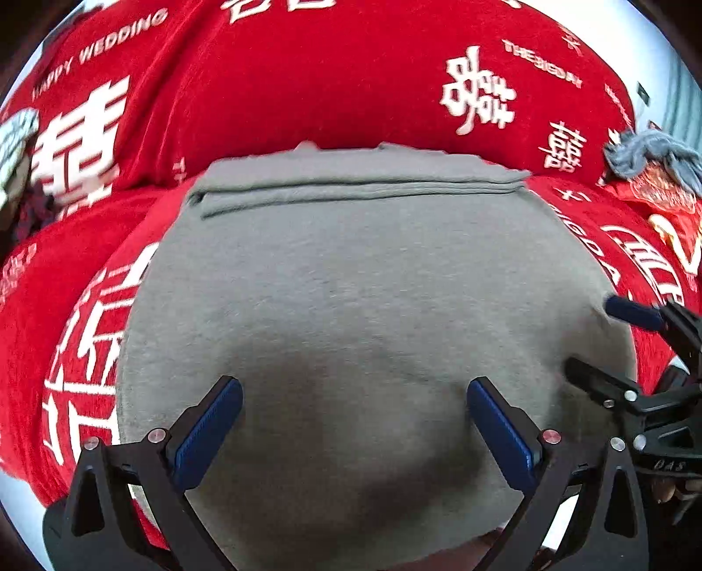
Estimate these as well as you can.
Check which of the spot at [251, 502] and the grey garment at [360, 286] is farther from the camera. grey garment at [360, 286]
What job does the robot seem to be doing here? It seems to be handling or folding a piece of grey cloth.
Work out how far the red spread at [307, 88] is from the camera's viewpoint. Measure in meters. 0.340
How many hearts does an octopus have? An octopus has three hearts.
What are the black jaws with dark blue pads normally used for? Gripping and picking things up
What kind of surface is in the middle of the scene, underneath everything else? It is a soft red cover printed with white characters and lettering.
